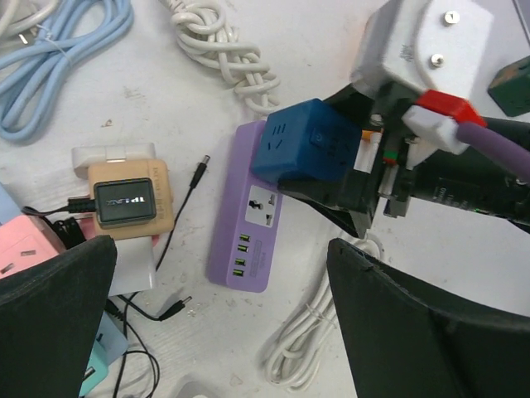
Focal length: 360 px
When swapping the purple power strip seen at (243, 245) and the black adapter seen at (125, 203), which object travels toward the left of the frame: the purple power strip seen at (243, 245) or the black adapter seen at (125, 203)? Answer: the purple power strip
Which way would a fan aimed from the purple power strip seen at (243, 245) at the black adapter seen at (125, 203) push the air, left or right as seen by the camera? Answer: left
